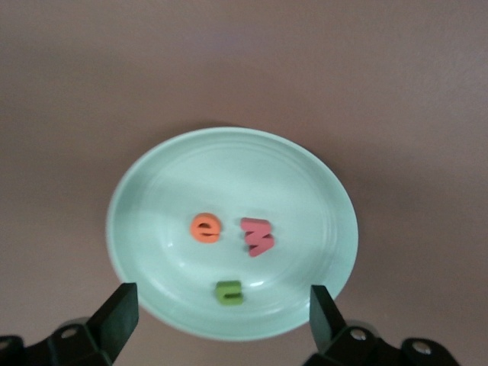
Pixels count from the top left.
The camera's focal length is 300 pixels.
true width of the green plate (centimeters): 19.7
